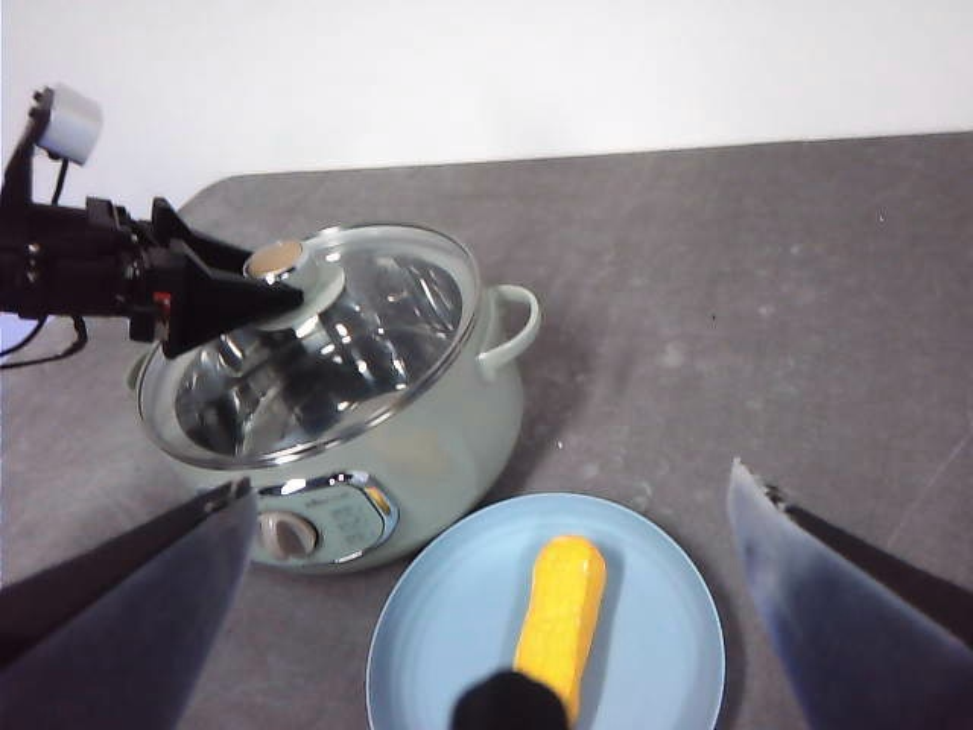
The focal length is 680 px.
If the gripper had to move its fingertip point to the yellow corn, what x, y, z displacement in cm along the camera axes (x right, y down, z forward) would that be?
[4.1, 9.1, 26.0]
